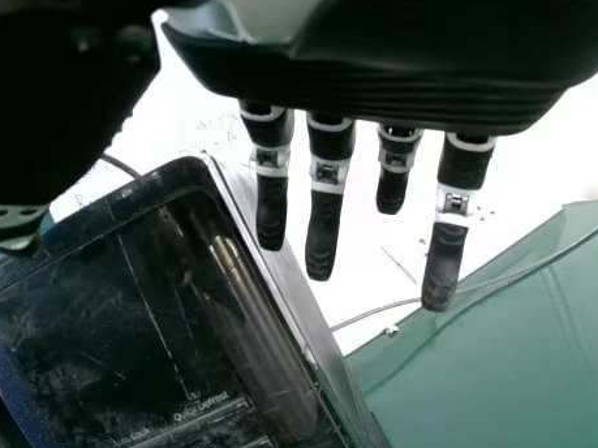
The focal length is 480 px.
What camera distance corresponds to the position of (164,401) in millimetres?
163

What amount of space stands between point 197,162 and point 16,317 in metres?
0.09

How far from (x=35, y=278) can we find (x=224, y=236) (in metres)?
0.07

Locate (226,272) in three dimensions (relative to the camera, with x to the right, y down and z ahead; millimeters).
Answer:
(-25, 17, 162)

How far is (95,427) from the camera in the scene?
162mm

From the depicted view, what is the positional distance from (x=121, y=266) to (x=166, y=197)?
0.093 ft

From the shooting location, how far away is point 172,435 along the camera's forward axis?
164mm

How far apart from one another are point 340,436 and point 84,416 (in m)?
0.10

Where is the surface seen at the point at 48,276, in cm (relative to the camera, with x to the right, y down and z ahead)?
(-8.9, 1.9, 15.6)

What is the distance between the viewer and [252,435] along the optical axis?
16.5cm

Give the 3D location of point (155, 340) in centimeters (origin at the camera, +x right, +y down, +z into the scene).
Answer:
(-5.1, 4.1, 16.1)

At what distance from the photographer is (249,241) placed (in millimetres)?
164

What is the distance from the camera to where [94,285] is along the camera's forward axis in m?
0.16

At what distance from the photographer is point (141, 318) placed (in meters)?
0.16

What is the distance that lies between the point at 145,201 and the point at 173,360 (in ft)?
0.18

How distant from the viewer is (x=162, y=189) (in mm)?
158

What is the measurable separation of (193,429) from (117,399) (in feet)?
0.10

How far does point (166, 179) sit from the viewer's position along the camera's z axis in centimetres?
15.8
